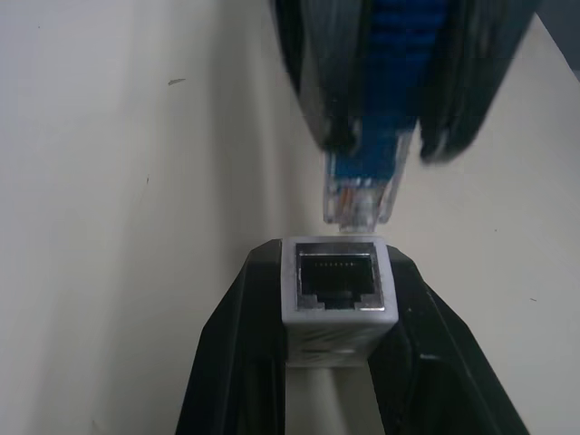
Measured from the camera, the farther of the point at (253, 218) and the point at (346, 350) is the point at (253, 218).
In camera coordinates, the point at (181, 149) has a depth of 12.6 centimeters.
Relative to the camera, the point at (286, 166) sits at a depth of 12.5 centimeters.
